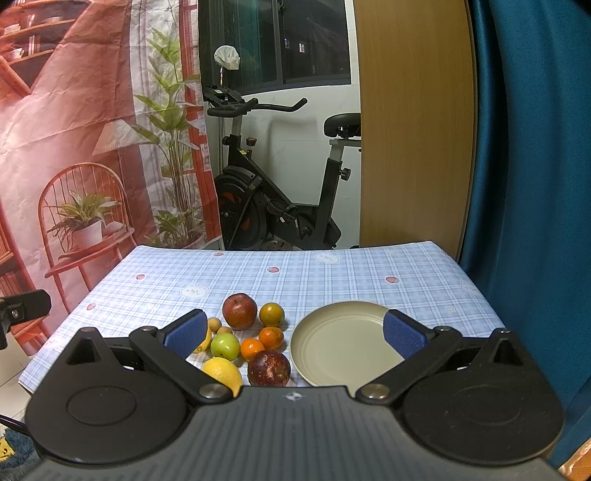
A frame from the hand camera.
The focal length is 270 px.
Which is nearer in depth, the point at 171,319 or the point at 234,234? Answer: the point at 171,319
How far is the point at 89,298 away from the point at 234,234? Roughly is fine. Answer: 1.1 m
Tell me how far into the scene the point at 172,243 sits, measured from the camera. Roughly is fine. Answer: 1.3 m
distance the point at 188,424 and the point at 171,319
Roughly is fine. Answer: 0.5 m
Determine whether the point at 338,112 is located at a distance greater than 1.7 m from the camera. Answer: no
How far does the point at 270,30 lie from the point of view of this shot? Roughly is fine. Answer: 1.4 m
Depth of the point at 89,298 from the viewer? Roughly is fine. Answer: 0.5 m
